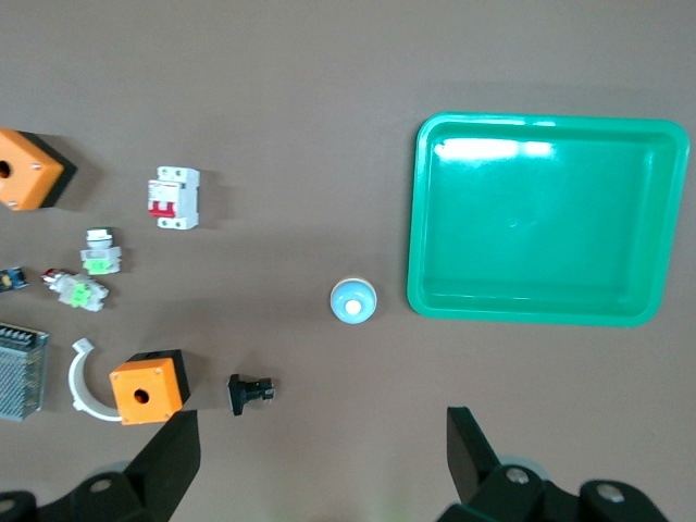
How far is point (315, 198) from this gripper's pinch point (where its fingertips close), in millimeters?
432

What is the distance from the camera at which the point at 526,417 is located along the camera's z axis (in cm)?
61.9

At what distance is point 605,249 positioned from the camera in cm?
56.6

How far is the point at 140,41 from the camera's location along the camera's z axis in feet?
1.762

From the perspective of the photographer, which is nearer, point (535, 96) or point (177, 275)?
point (535, 96)

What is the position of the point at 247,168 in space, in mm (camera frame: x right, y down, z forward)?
(-138, -127, 564)

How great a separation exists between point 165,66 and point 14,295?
1.310 ft

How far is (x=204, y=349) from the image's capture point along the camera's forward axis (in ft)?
2.024

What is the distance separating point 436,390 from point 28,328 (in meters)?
0.611

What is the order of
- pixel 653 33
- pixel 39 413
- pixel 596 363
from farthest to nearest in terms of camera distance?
pixel 39 413 → pixel 596 363 → pixel 653 33

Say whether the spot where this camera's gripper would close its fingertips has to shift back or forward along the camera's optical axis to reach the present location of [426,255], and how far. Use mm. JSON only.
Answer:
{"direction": "forward", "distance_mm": 412}

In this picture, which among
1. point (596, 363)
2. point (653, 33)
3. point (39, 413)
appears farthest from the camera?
point (39, 413)

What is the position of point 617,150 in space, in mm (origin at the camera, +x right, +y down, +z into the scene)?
(346, -146, 541)

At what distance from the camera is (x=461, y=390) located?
61.5 cm

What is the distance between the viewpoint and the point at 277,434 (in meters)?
0.640

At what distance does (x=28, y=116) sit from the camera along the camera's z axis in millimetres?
560

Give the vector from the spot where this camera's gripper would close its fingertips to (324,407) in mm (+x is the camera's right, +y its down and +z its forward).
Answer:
(-28, 156, 465)

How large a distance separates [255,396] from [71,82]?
1.616 ft

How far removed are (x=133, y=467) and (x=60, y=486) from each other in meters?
0.754

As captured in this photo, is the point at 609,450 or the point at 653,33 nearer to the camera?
the point at 653,33

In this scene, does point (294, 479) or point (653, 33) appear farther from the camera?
point (294, 479)

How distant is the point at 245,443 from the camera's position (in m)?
0.645

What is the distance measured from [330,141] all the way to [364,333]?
0.269 metres

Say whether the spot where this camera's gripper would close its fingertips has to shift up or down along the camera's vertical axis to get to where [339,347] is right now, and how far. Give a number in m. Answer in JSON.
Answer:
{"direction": "down", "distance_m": 0.063}

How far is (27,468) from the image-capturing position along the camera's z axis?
667 mm

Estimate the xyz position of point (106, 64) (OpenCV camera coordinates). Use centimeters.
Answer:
(-31.9, -25.9, 54.4)

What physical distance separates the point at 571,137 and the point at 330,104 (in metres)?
0.314
